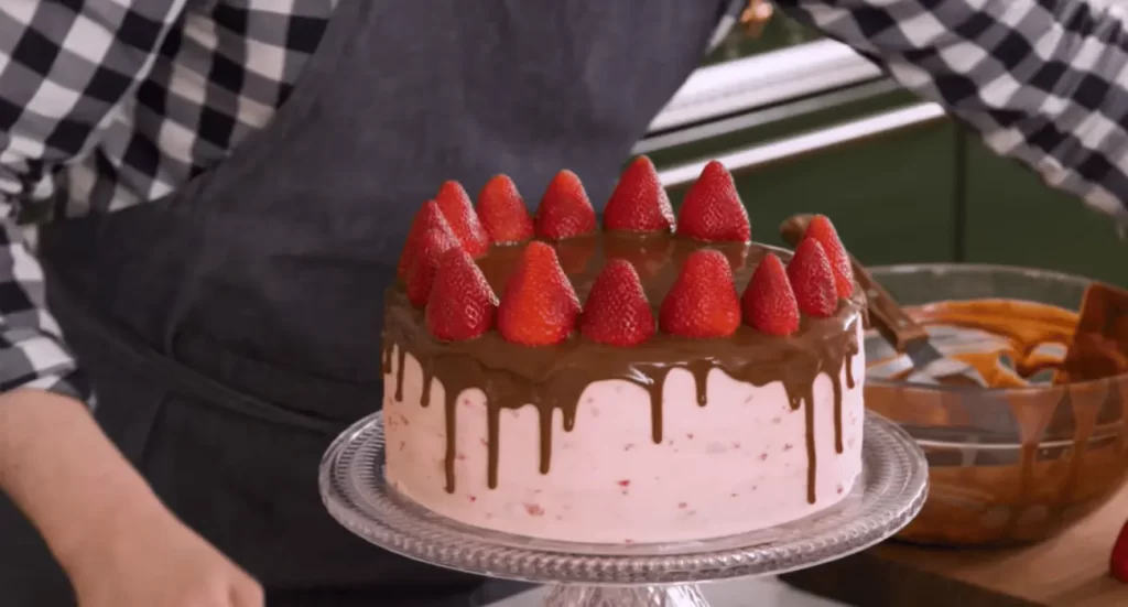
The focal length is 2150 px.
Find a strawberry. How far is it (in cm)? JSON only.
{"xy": [538, 300], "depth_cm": 91.9}
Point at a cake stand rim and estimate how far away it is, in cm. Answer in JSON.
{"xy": [635, 555], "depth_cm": 91.7}
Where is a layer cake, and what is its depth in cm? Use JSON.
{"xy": [619, 364], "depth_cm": 91.3}
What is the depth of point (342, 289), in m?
1.168
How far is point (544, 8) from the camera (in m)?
1.170
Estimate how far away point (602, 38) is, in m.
1.197
